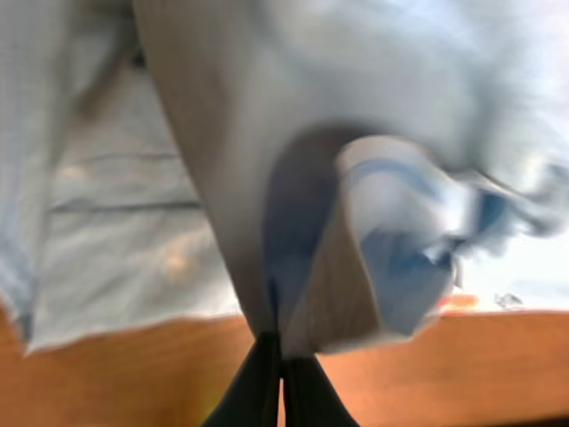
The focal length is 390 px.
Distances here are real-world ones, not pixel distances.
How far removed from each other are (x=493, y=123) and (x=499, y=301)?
0.118m

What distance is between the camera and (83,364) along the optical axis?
24.4cm

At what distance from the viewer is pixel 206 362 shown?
0.253 meters

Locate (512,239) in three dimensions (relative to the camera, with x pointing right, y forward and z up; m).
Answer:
(0.121, 0.202, -0.014)

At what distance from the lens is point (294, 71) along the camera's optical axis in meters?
0.150

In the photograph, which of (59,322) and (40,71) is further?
(59,322)

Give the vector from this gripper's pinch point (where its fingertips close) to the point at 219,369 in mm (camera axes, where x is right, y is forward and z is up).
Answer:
(-43, 164, -71)

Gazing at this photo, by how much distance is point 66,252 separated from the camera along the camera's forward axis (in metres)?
0.189

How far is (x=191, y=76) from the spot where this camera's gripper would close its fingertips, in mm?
107

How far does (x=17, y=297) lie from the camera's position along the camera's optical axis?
20.1 cm

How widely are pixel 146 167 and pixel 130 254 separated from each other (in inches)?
2.03

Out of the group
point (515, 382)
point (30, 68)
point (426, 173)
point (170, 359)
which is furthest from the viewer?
point (515, 382)

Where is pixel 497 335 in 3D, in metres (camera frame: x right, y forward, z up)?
(0.147, 0.264, -0.084)

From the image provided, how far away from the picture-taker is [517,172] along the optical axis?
0.579ft

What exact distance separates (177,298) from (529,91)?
198mm

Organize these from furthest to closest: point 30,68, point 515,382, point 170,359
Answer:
1. point 515,382
2. point 170,359
3. point 30,68

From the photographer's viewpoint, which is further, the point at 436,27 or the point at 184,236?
the point at 184,236

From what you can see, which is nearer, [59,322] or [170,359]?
[59,322]

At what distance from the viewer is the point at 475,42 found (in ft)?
0.482

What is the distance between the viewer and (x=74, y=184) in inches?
6.68

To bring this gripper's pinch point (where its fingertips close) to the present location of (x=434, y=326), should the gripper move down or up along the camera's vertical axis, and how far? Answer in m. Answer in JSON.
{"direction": "down", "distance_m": 0.041}

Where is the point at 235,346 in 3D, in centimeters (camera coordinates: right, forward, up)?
(-3.2, 24.7, -8.6)

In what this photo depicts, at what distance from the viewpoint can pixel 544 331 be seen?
267 mm

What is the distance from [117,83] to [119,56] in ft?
0.034

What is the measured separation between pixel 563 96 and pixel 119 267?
222mm

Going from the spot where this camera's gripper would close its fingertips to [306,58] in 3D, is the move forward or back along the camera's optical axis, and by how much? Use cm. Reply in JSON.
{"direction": "forward", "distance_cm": 5.2}

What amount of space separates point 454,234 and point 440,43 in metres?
0.095
